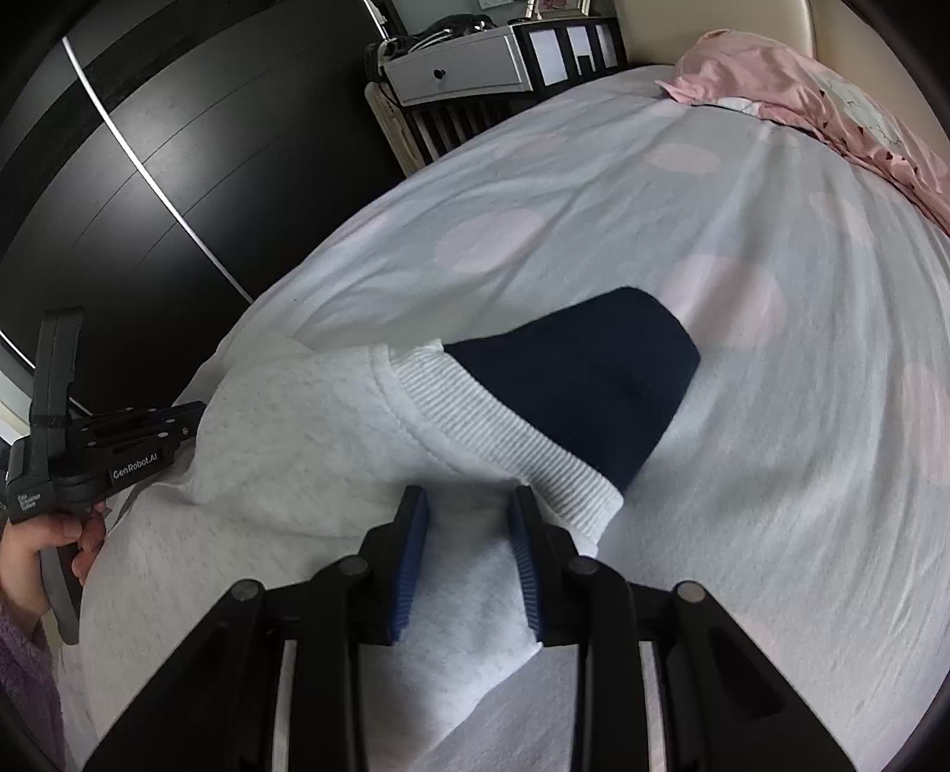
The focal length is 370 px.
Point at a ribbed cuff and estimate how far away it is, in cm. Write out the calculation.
Pixel: (446, 395)
Endpoints: (483, 458), (519, 415)
Size in pixels = √((519 − 483)² + (458 − 415)²) = 56 px
Real size ≈ 1.8 cm
Distance from the camera = focal length × real size ÷ size in pixels = 370 × 1.8 ÷ 56 = 11.9 cm
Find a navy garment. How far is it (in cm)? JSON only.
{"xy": [601, 373], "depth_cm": 12.8}
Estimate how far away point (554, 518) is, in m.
0.111
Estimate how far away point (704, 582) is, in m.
0.108
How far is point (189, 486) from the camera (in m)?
0.134
